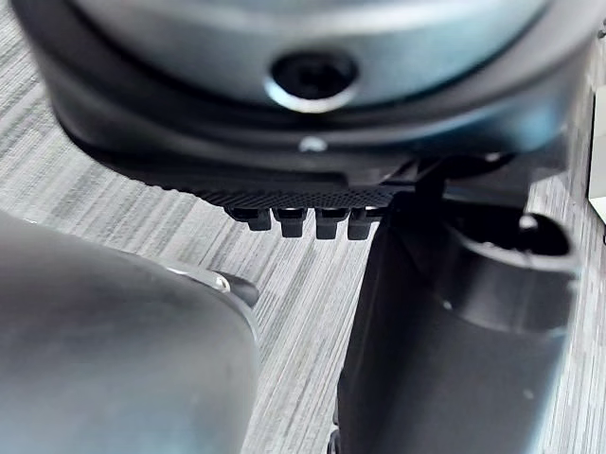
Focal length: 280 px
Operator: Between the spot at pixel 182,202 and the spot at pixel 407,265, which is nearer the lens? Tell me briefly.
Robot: The spot at pixel 407,265, it seems.
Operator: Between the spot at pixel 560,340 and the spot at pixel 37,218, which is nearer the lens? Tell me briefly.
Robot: The spot at pixel 560,340, it seems.
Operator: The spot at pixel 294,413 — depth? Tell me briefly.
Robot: About 57.6 cm from the camera.
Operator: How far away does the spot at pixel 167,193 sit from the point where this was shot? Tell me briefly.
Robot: 52.9 cm, roughly.
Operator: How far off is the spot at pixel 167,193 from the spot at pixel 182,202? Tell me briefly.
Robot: roughly 3.1 cm
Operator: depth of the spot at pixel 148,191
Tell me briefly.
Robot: I'd say 51.9 cm.
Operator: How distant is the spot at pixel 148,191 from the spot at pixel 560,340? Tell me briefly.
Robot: 59.7 cm
